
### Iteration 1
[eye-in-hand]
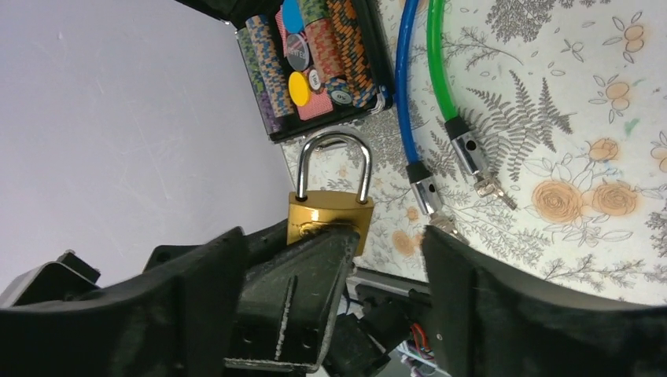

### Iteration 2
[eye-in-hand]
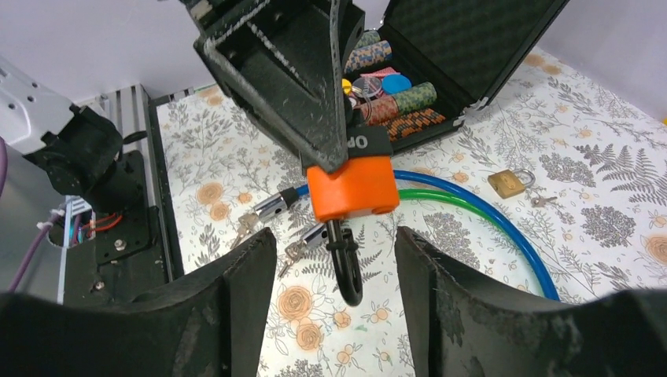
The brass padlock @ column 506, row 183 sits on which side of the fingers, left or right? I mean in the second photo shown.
right
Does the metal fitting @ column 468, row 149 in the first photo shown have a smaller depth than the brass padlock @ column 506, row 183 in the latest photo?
yes
